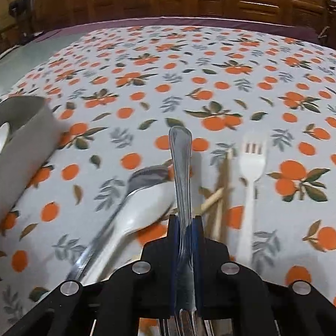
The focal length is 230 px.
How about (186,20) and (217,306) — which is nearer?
(217,306)

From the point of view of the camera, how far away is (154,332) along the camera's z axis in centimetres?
12.5

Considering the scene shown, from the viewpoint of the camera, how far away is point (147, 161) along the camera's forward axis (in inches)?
8.78

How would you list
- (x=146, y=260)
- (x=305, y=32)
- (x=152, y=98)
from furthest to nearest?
1. (x=305, y=32)
2. (x=152, y=98)
3. (x=146, y=260)

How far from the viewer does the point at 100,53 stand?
1.486 ft

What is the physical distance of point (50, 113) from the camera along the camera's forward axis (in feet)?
0.779

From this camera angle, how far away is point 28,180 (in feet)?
0.731

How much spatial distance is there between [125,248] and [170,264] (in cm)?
9.4

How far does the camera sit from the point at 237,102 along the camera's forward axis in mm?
271

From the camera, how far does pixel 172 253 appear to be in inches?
3.51

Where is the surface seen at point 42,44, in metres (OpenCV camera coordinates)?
(-0.489, -0.465, 0.689)

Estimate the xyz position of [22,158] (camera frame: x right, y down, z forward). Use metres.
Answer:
(-0.155, -0.010, 0.210)

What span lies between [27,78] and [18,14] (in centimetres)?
150.8

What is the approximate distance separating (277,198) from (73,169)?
0.201 meters

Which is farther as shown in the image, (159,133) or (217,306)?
(159,133)

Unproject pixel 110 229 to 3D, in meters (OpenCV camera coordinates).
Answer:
(-0.046, 0.049, 0.176)

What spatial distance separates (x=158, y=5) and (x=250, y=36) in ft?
2.988

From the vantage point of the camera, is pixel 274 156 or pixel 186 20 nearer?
pixel 274 156

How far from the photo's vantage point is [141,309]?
6.7 centimetres

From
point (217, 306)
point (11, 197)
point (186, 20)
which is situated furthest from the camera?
point (186, 20)

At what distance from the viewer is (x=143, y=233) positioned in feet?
0.574

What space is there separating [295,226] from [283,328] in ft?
0.385

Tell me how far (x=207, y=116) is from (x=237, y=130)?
0.129 ft
